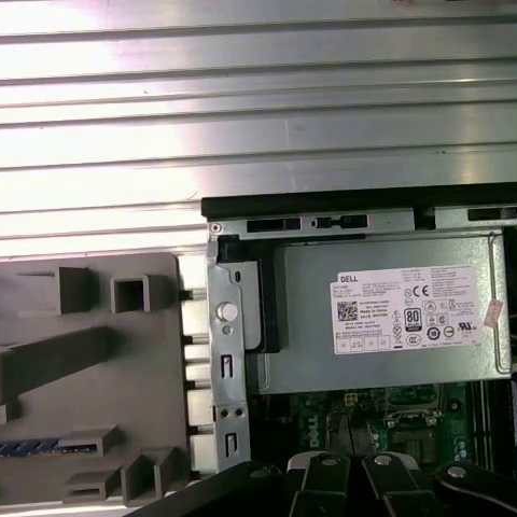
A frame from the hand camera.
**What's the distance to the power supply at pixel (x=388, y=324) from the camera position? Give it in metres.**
I'd estimate 0.223 m.

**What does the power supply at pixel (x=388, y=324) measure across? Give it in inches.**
3.1 in, roughly.

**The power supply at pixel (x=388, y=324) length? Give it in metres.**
Around 0.119 m long.

